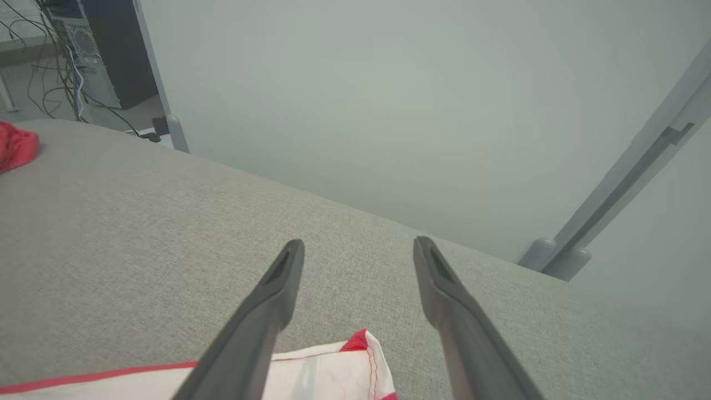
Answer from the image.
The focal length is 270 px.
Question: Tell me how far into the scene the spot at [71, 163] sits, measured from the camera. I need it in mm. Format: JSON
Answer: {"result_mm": 294}

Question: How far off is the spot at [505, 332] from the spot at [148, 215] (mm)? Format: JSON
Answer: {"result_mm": 323}

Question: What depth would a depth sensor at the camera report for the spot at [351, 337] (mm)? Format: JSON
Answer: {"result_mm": 187}

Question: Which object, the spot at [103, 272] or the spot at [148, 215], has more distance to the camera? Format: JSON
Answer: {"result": "spot at [148, 215]"}

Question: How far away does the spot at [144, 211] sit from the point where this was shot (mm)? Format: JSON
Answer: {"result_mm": 252}

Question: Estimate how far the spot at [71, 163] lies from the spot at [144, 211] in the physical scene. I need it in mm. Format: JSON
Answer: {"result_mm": 140}

